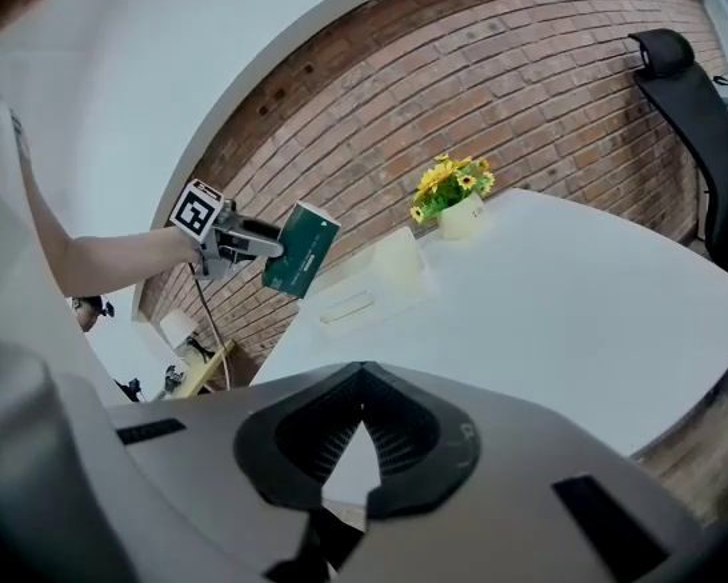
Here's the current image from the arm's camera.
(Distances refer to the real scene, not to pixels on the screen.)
Question: What distance separates the point at [262, 200] from the point at [262, 395]? Round it.
Answer: 0.73 m.

Question: What distance separates the point at [231, 196] from the point at [362, 306]? Round it.
Answer: 0.68 m.

Question: Locate any holder with one point.
Answer: [375, 286]

